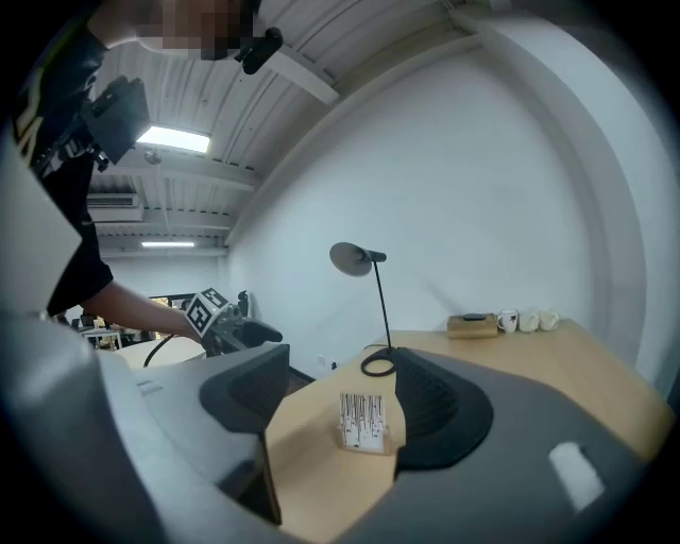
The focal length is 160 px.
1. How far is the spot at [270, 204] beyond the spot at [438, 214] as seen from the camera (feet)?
Around 4.2 ft, I think.
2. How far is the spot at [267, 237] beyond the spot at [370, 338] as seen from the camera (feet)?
Around 3.4 ft, I think.
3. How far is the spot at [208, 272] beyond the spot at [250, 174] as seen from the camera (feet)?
Around 7.9 ft, I think.
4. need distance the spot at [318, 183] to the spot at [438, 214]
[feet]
Straight line: 3.5 ft.
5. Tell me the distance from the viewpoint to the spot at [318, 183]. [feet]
Its depth is about 4.5 ft.
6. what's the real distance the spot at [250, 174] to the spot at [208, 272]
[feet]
roughly 13.7 ft
